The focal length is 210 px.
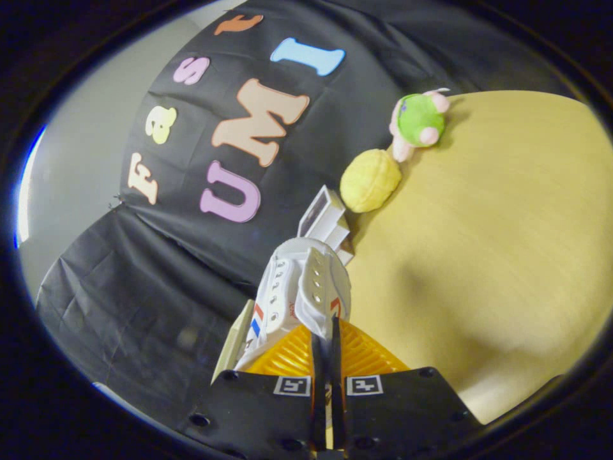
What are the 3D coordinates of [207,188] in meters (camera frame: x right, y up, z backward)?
(-0.521, 0.248, -0.996)

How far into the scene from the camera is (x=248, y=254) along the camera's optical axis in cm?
116.6

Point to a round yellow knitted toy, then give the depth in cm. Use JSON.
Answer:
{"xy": [370, 180], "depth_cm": 42.3}

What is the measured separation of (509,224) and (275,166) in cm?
89.7

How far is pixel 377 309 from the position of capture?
28.8 cm

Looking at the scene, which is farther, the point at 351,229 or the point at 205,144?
the point at 205,144

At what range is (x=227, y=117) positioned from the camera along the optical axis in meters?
0.79

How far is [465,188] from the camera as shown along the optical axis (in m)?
0.23

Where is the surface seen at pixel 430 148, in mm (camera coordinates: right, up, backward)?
(272, 218, -382)

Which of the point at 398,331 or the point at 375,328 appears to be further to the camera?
the point at 375,328

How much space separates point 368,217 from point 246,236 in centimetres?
78.8

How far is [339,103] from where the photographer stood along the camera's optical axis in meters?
0.69

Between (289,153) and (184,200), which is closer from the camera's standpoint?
(289,153)

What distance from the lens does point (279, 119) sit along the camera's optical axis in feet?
2.55

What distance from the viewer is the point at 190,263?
1.10 metres

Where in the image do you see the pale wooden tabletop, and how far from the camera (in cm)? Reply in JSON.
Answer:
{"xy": [491, 255], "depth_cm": 15.2}

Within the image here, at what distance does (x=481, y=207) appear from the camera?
193 millimetres

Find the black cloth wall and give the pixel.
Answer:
(128, 306)

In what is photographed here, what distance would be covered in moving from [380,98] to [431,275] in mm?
797

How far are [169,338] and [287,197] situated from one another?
1037 mm
